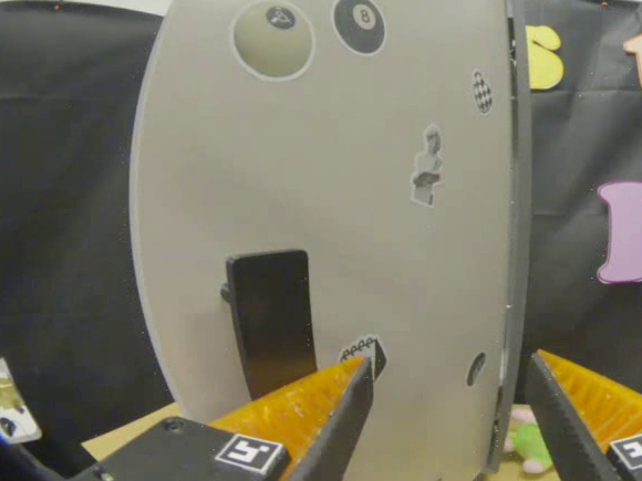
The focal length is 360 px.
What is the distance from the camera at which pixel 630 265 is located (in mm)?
691

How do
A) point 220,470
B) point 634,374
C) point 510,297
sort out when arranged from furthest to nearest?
point 634,374 > point 510,297 > point 220,470

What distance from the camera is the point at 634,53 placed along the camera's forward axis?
1.997 feet

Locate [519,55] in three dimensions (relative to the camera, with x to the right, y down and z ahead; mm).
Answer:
(217, -258, 331)

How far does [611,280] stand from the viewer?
0.724m

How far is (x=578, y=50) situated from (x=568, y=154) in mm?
388

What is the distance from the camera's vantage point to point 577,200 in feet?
2.528

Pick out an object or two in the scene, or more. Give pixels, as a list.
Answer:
- grey shoe cabinet door (339, 183)

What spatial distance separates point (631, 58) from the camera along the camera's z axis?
0.619 m

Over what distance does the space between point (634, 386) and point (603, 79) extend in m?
1.084

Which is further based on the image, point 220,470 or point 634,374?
point 634,374

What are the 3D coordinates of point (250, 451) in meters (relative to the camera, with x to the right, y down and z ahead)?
(-0.025, 0.064, 0.082)

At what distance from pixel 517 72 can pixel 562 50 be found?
723 mm

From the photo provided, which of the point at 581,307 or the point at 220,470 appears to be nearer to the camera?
the point at 220,470

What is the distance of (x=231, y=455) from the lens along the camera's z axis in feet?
0.263

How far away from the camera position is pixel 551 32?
2.422 feet

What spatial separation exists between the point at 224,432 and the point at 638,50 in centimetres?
125.0

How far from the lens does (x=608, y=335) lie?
74.4cm
